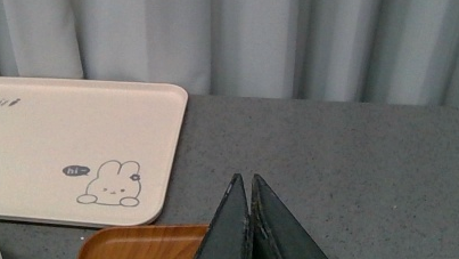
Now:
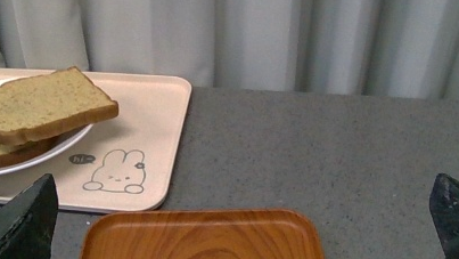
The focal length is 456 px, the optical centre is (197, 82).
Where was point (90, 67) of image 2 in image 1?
[84, 75]
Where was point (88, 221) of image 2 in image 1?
[82, 237]
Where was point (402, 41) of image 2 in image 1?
[401, 47]
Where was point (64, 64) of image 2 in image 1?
[58, 71]
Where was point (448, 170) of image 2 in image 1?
[448, 180]
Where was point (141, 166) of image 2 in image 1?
[137, 177]
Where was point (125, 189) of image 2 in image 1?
[120, 203]
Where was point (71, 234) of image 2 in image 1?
[64, 250]
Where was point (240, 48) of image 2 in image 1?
[237, 55]
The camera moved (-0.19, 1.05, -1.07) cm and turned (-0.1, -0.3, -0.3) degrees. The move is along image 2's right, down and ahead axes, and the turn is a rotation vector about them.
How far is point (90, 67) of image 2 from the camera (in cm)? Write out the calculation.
Match in image 1: (84, 75)
Lens distortion: small
Corrected for the turn = (84, 75) rotated by (0.1, 0.3, 0.3) degrees = (87, 74)
Parallax in y = 74 - 67 = 7 px, too small to triangulate
Depth ≈ 72.5 cm
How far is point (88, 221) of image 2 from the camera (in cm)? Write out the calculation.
Match in image 1: (82, 237)
Lens distortion: small
Corrected for the turn = (82, 237) rotated by (0.1, 0.3, 0.3) degrees = (84, 235)
Parallax in y = 235 - 221 = 14 px
Pixels from centre = 235 - 82 = 153 px
Depth = (focal length × move down - pixels from centre × move ahead) / parallax = (456 × 1.05 - 153 × (-1.07)) / 14 = (478.8 - (-163.71)) / 14 = 642.51 / 14 = 45.9 cm
